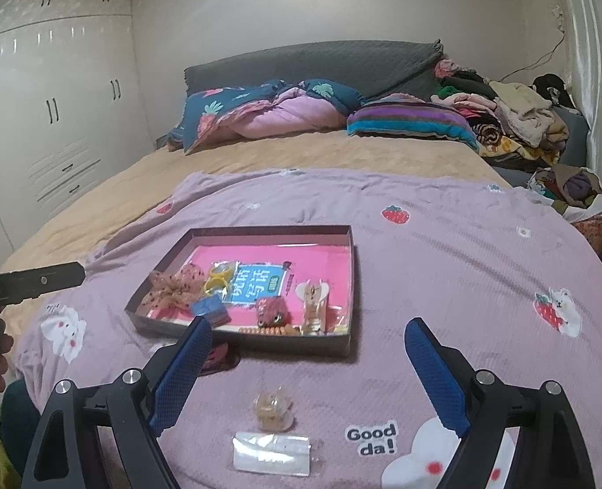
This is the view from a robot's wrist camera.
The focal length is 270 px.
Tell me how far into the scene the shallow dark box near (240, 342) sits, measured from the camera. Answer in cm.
28.5 cm
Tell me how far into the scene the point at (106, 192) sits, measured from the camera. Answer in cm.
103.7 cm
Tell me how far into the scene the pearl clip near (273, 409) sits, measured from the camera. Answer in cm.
20.9 cm
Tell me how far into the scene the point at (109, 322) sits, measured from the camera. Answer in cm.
34.0 cm
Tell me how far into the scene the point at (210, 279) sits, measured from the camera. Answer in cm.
39.3 cm
